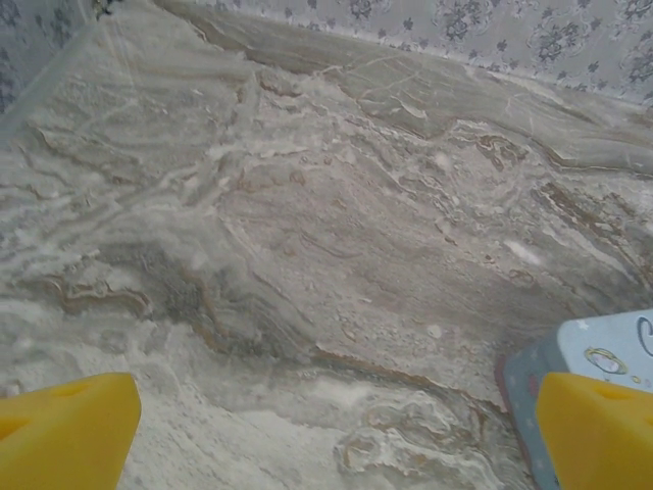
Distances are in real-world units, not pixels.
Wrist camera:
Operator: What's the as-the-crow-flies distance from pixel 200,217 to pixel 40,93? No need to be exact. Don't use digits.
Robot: Nineteen centimetres.
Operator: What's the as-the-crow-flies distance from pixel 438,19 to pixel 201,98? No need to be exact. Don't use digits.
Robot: Twenty-eight centimetres.
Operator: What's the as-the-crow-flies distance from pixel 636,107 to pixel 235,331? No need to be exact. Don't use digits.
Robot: Fifty-two centimetres.
